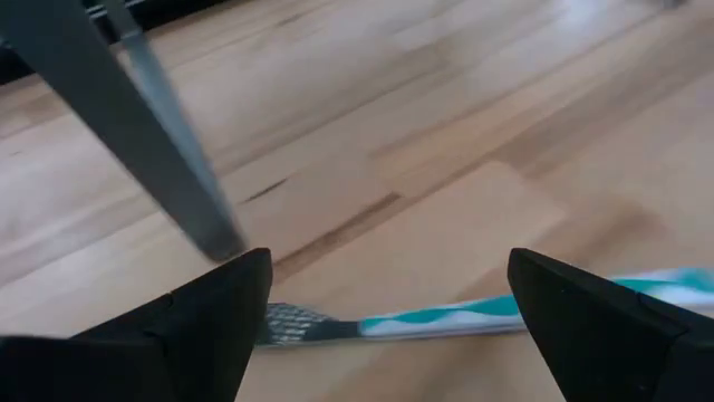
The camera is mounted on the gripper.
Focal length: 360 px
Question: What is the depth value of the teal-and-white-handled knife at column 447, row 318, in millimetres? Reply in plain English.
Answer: Measured from the camera, the teal-and-white-handled knife at column 447, row 318 is 127 mm away.

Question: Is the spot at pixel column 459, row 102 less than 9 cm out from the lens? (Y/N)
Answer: N

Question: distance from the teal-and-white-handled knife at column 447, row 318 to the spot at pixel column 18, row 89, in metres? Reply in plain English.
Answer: The Euclidean distance from the teal-and-white-handled knife at column 447, row 318 to the spot at pixel column 18, row 89 measures 0.314 m.

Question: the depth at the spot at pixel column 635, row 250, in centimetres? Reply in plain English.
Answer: The spot at pixel column 635, row 250 is at a depth of 14.3 cm.

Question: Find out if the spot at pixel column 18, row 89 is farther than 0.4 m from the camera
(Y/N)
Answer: N

